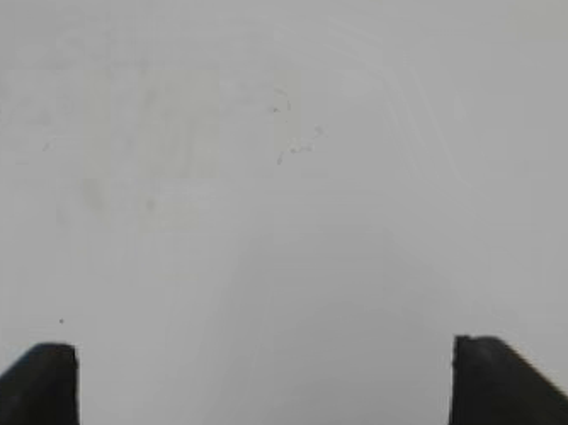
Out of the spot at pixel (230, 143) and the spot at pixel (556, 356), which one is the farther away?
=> spot at pixel (230, 143)
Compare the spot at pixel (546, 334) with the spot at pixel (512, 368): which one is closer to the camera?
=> spot at pixel (512, 368)
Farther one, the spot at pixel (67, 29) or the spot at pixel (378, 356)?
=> spot at pixel (67, 29)
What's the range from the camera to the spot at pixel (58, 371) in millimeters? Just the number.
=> 106
